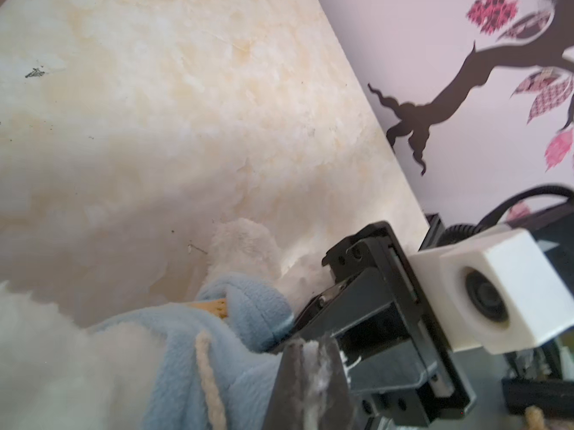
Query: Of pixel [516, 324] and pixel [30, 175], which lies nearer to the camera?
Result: pixel [516, 324]
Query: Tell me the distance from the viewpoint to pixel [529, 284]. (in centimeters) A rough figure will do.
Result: 9 cm
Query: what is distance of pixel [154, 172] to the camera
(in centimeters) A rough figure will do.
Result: 28 cm
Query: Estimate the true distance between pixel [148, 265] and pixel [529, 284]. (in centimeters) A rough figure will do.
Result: 26 cm
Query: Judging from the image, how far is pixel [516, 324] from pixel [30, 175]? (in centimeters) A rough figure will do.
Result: 30 cm
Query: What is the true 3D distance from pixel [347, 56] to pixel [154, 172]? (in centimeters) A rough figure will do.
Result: 61 cm
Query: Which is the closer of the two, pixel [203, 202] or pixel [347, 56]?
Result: pixel [203, 202]
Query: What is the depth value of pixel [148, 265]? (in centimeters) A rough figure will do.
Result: 26 cm
